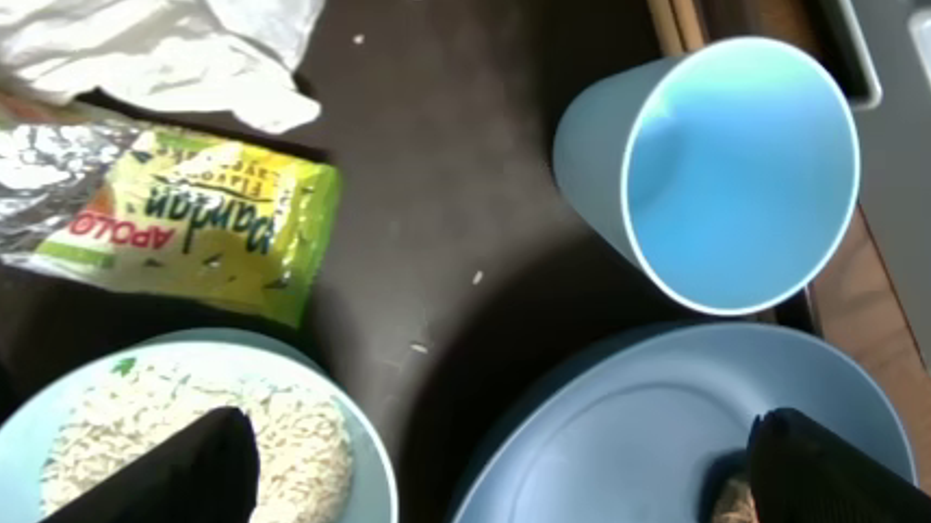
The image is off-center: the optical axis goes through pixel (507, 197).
[request] Express the green-yellow wrapper's location in a fingertip-centered frame whose axes match the camera (x forward, y right, z down). Units: cm.
[reply] (12.0, -12.0, -3.0)
[request] Output the position of the light blue cup minus the position of the fingertips, along camera axes x forward, y right, z down, in cm.
[reply] (15.0, 7.9, -4.0)
